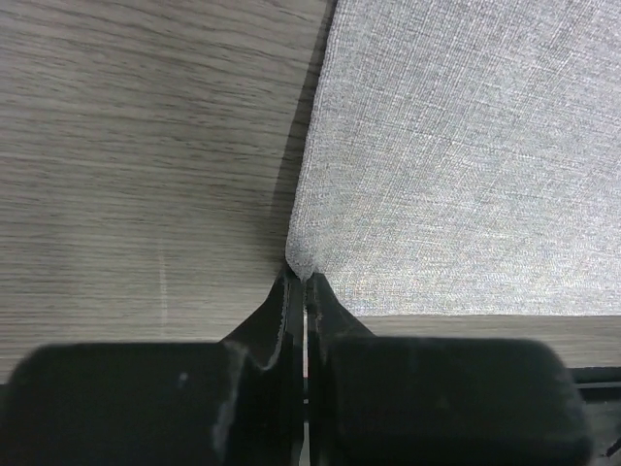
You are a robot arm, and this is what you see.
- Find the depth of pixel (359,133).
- 12.2 centimeters, roughly.
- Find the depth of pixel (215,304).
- 15.2 centimeters, roughly.
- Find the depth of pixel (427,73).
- 11.6 centimeters, roughly.
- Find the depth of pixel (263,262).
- 14.5 centimeters, roughly.
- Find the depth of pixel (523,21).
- 11.2 centimeters, roughly.
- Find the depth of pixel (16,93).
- 9.7 centimeters, roughly.
